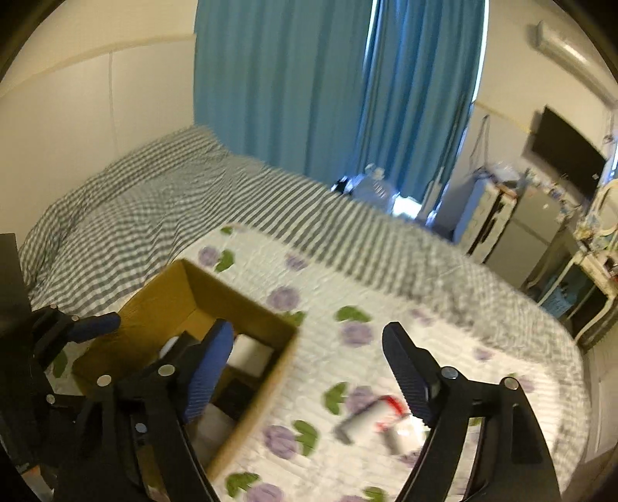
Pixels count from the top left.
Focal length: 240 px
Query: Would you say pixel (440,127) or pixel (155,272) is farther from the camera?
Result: pixel (440,127)
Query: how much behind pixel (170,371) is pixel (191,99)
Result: Around 23.3 in deeper.
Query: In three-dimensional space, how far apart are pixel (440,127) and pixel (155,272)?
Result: Just about 82.0 in.
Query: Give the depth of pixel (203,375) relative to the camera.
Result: 3.2 in from the camera.
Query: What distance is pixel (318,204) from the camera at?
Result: It's 20.4 in away.
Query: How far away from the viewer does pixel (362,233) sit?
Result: Roughly 17.4 in.
